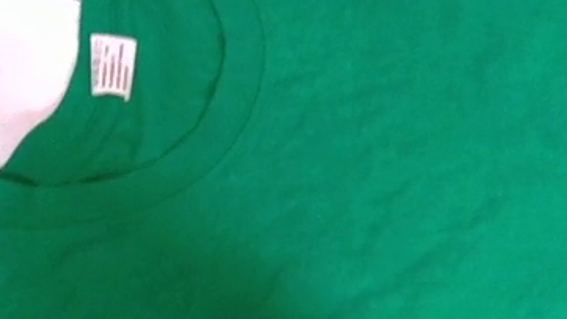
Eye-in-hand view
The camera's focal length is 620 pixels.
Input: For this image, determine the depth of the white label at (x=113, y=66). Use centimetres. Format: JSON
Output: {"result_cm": 29.5}
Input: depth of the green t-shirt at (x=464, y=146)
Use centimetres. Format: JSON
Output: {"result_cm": 31.2}
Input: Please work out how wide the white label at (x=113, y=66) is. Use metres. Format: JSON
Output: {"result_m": 0.020}
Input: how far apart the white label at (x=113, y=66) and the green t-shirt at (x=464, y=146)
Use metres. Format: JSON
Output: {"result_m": 0.177}
